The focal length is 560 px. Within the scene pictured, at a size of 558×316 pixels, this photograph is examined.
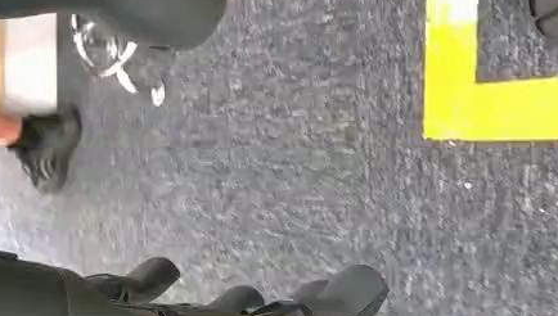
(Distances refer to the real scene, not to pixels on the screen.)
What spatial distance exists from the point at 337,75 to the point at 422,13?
0.423 ft

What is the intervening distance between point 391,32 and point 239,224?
360 mm

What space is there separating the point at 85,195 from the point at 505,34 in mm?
883

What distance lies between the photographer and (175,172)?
94.8 cm

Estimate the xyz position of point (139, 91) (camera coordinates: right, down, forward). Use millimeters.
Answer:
(-258, -121, 1014)

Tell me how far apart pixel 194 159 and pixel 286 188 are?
200 mm

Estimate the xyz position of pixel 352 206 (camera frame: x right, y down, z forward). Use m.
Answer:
(0.092, 0.062, 0.711)

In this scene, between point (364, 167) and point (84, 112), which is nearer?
point (364, 167)

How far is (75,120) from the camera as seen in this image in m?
1.175

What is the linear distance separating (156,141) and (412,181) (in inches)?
19.60

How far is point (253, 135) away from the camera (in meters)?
0.822

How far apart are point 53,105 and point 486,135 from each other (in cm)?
104.9

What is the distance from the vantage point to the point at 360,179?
0.702 meters

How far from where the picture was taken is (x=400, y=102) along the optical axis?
66.5 centimetres

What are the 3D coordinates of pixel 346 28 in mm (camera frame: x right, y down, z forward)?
(82, -159, 712)

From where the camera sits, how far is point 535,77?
56.7 cm

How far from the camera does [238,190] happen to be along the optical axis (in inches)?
33.34

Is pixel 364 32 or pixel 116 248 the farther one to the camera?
pixel 116 248

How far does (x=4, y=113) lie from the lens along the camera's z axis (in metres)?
1.317

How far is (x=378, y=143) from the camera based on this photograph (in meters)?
0.685

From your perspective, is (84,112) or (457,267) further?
(84,112)
